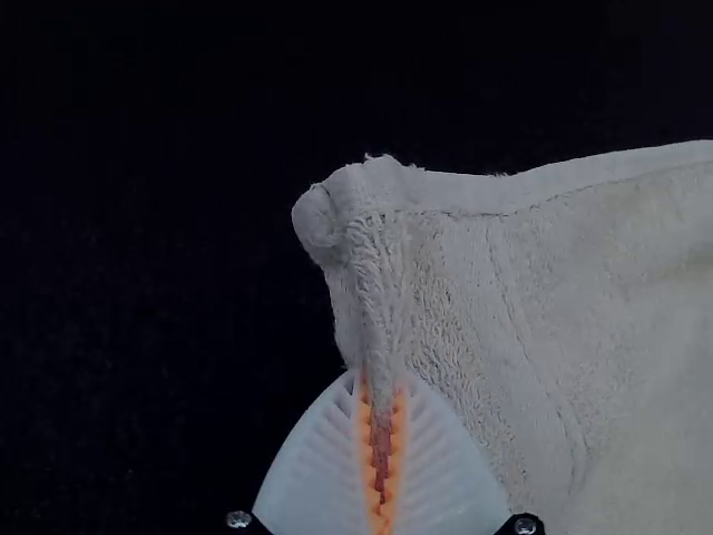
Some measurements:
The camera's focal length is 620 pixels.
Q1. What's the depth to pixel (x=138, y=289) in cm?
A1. The distance from the camera to pixel (x=138, y=289) is 18.8 centimeters.

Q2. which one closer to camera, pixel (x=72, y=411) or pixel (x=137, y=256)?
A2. In the comparison between pixel (x=72, y=411) and pixel (x=137, y=256), the closer to the camera is pixel (x=72, y=411).

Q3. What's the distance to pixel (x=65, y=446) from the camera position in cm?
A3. Measured from the camera, pixel (x=65, y=446) is 15.8 centimeters away.

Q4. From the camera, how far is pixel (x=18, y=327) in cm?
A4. From where the picture was taken, pixel (x=18, y=327) is about 17.0 centimeters away.

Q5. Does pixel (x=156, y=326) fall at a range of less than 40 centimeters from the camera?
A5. Yes.

